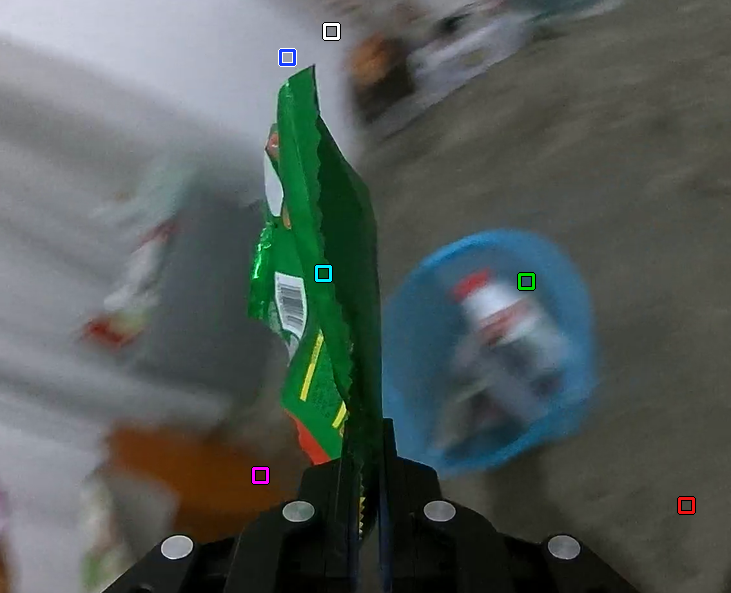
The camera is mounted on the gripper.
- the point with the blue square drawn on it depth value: 1.127 m.
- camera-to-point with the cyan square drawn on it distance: 0.085 m.
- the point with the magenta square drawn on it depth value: 0.931 m.
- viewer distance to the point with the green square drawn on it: 0.458 m.
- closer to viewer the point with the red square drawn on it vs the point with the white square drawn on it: The point with the red square drawn on it.
